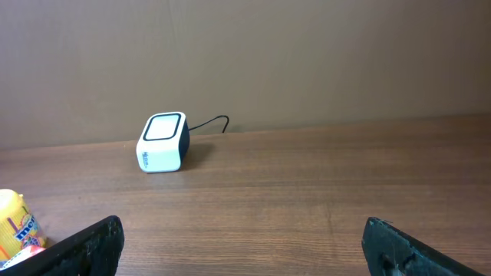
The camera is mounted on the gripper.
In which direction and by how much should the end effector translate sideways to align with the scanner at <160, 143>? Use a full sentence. The lateral move that lines the hand up with the scanner at <160, 143> is 16.5 cm to the left.
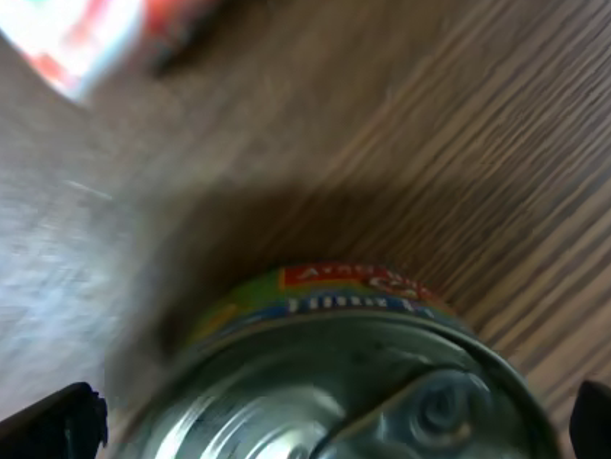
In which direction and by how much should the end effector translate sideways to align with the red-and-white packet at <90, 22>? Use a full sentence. The lateral move that lines the hand up with the red-and-white packet at <90, 22> is 3.0 cm to the left.
